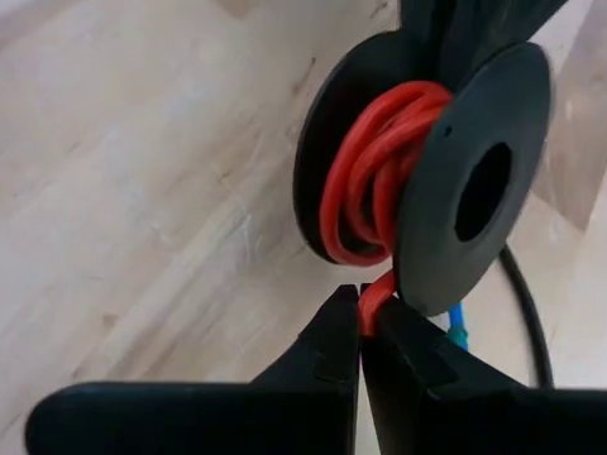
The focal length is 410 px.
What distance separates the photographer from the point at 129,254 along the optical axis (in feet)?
0.417

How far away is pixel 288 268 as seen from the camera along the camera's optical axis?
0.458 feet

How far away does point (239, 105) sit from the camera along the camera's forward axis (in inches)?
6.11

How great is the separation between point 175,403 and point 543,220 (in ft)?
0.612

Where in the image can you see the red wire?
(372, 171)

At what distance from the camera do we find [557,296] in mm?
167

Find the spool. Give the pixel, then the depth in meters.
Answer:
(477, 190), 0.110 meters

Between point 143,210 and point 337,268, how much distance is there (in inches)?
2.66

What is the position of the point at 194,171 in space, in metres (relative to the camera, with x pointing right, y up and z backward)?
(-0.038, 0.019, -0.142)

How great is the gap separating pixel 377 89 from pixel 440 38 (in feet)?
0.085

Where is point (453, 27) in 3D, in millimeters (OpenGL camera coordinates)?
(41, 55, -111)

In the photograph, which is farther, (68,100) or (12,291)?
(68,100)

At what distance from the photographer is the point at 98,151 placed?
0.135m

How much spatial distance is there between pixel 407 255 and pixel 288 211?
0.202 ft

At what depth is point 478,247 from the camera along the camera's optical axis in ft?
0.374

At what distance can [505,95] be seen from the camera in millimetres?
95

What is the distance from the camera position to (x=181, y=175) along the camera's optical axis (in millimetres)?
140

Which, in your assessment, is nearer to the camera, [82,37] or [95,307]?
[95,307]

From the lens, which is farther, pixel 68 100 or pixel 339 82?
pixel 68 100
